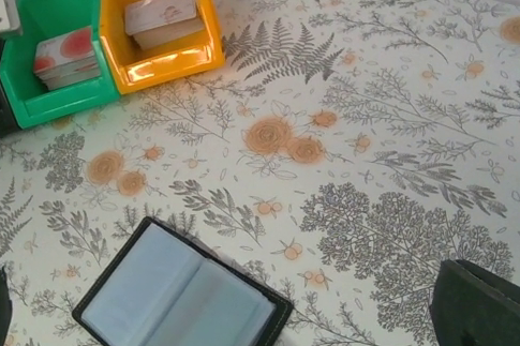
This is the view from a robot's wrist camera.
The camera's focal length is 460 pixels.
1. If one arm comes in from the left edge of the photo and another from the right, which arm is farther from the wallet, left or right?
Right.
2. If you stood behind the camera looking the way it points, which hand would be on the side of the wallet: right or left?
Left.
